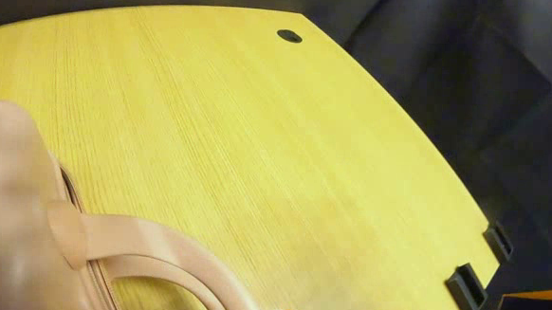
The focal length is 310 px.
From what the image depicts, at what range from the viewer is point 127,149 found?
0.233 meters

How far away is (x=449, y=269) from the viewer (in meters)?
0.291

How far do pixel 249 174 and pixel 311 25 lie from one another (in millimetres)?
460

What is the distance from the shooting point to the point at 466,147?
691mm

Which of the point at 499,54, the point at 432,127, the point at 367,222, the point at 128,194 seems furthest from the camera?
the point at 432,127

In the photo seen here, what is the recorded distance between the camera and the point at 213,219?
22.4 cm

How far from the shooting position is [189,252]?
0.122 m

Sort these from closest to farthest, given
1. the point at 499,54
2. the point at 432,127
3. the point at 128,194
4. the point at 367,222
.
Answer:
the point at 128,194 < the point at 367,222 < the point at 499,54 < the point at 432,127

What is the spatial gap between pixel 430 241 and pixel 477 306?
11.6 cm

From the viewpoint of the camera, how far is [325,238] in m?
0.254

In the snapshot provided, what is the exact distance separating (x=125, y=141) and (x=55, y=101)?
9.3 centimetres

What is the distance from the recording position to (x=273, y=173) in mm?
278

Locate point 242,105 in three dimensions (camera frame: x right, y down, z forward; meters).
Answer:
(-0.036, -0.061, 0.322)

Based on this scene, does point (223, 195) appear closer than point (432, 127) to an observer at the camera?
Yes

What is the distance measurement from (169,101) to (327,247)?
217mm

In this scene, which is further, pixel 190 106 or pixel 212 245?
pixel 190 106

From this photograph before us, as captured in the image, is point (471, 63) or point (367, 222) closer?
point (367, 222)

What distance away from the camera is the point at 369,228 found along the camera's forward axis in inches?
11.07

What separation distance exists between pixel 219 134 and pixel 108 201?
0.126 m

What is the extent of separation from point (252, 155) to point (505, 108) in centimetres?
65.1

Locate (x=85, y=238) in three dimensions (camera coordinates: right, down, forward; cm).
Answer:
(-8.5, 4.1, 11.2)

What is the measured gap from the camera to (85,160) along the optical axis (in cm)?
21.0

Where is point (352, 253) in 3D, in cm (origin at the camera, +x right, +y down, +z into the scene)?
(7.0, 10.0, 25.4)
